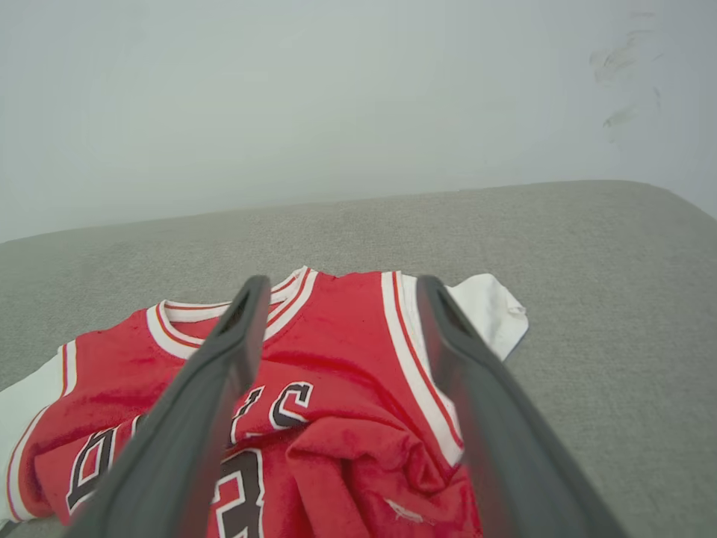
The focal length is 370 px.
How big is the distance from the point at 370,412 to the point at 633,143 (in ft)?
2.213

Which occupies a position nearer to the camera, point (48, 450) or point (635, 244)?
point (48, 450)

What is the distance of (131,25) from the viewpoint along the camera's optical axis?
1.799ft

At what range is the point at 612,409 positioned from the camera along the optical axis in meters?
0.231

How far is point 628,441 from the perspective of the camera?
0.215 metres

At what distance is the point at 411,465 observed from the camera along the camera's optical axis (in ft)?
0.636

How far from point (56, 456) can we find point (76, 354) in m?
0.110

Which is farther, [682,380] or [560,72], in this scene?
[560,72]

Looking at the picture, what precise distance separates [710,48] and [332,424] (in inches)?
29.51

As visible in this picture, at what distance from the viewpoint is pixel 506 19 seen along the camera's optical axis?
1.726ft

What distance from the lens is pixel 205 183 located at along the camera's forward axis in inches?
27.87

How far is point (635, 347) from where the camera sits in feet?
0.863

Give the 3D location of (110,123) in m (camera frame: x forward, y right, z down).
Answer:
(0.647, -0.465, -0.273)

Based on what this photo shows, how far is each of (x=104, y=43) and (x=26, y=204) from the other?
0.453 meters

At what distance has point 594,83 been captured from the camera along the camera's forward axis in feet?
1.861

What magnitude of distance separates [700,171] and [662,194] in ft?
1.004

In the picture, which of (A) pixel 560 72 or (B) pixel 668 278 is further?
(A) pixel 560 72

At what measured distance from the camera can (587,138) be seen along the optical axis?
0.617 metres

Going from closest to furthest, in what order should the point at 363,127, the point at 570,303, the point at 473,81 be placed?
1. the point at 570,303
2. the point at 473,81
3. the point at 363,127

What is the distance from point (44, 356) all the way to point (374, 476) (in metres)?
0.332

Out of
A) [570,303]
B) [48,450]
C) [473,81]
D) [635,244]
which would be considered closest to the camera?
[48,450]

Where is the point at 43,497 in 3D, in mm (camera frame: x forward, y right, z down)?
(207, -195, 142)

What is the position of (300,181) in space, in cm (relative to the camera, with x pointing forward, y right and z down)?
(69.4, -11.2, -16.8)
